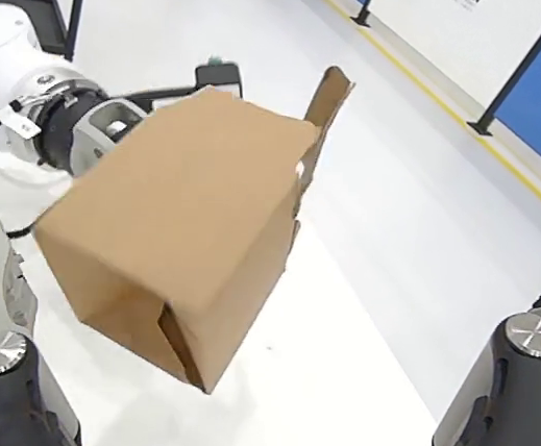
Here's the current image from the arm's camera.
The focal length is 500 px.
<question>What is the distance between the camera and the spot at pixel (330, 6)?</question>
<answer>Close to 3.51 m.</answer>
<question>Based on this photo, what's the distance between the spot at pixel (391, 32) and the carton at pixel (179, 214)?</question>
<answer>Close to 3.46 m.</answer>
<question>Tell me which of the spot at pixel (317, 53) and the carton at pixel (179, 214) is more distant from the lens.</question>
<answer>Looks like the spot at pixel (317, 53).</answer>
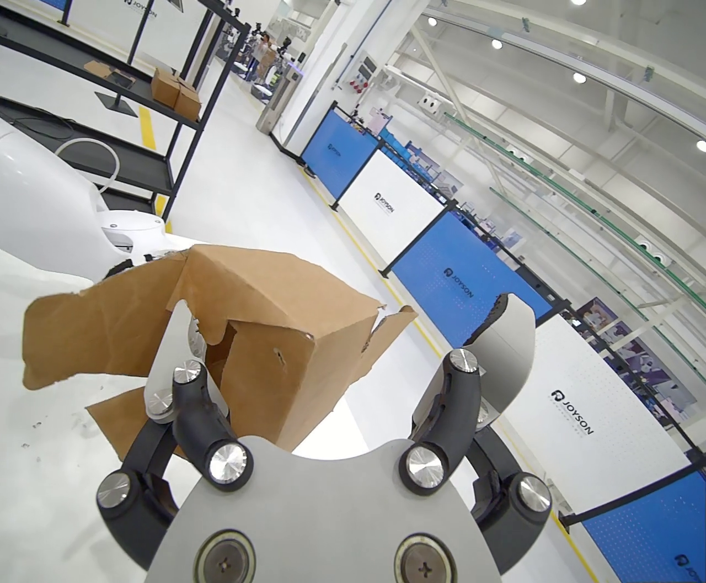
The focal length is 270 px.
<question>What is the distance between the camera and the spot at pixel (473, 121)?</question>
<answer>Close to 4.40 m.</answer>
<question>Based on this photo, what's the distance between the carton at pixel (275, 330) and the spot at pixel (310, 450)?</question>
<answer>Close to 0.37 m.</answer>
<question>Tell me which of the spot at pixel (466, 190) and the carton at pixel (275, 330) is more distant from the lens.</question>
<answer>Looks like the spot at pixel (466, 190).</answer>
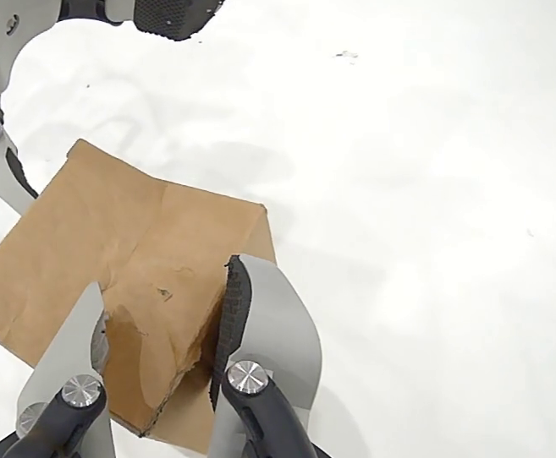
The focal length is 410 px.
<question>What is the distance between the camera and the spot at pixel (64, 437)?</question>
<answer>Close to 0.06 m.</answer>
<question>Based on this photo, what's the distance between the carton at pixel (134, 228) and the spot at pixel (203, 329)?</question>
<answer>Close to 0.04 m.</answer>
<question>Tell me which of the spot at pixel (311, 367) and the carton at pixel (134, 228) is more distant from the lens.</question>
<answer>Looks like the carton at pixel (134, 228).</answer>
